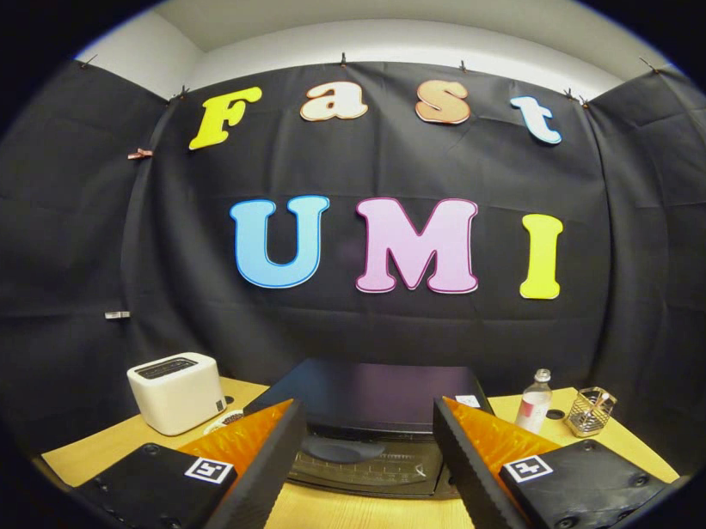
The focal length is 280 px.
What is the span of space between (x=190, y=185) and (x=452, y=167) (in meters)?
0.93

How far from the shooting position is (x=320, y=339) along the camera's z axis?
2.652 feet

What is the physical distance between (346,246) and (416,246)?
0.666 ft

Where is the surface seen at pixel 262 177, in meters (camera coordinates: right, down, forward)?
(-0.304, -0.341, 0.876)

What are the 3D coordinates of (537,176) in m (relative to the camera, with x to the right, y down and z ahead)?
(0.633, -0.374, 0.791)

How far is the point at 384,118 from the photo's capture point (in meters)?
0.85

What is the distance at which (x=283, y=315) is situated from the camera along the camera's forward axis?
2.705ft

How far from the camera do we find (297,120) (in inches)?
34.87

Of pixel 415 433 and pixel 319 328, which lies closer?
pixel 415 433

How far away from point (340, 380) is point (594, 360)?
99.7 centimetres

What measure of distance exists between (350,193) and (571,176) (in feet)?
2.75

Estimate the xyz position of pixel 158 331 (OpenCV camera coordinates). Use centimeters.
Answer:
(-76.6, 27.9, 88.1)

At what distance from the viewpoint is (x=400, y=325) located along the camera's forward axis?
31.10 inches

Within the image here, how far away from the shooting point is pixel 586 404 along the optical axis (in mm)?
349

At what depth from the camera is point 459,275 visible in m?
0.79

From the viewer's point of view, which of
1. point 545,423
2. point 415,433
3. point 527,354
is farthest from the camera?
point 527,354

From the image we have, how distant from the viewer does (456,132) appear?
0.83 metres

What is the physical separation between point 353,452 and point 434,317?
1.946ft

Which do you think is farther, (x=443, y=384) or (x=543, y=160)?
(x=543, y=160)

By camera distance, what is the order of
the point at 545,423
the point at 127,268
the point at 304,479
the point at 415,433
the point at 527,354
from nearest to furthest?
the point at 415,433 → the point at 304,479 → the point at 545,423 → the point at 527,354 → the point at 127,268

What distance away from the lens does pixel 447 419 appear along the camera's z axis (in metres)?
0.10

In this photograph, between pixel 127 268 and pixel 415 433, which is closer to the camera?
pixel 415 433

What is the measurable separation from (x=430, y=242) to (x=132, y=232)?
116.1 centimetres
